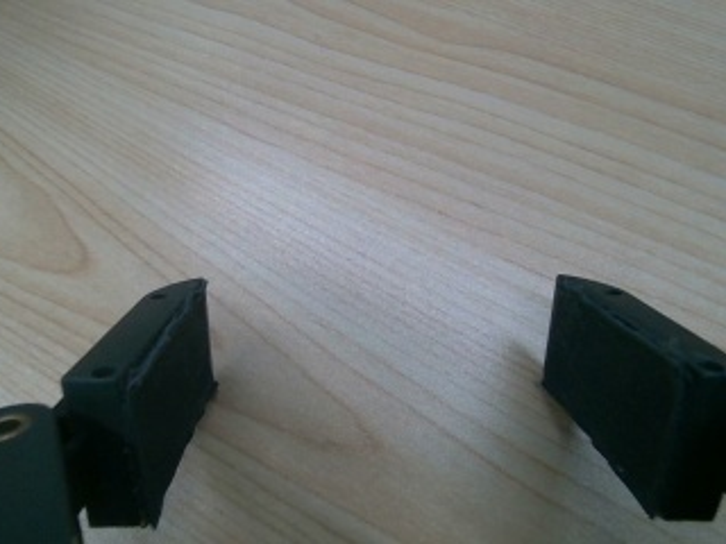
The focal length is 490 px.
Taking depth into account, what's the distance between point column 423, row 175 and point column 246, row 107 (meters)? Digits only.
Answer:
0.056
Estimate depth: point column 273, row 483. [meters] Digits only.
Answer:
0.094
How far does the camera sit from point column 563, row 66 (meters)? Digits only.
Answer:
0.157
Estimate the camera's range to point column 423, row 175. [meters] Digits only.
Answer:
0.133
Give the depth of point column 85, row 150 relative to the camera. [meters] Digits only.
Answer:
0.133
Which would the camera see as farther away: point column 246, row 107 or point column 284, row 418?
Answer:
point column 246, row 107
